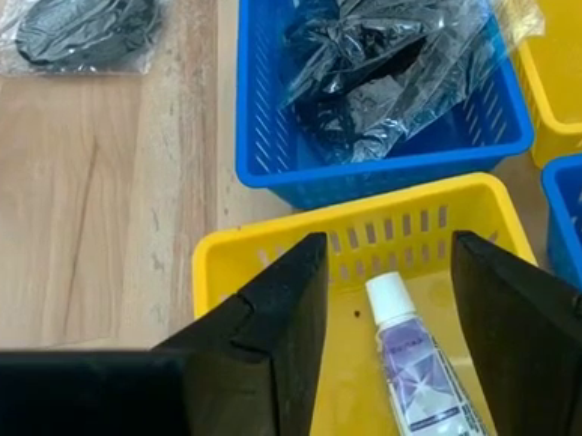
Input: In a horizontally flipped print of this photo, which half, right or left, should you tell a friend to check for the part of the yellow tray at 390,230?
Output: left
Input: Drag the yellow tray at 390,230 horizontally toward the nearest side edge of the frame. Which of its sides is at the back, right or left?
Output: left
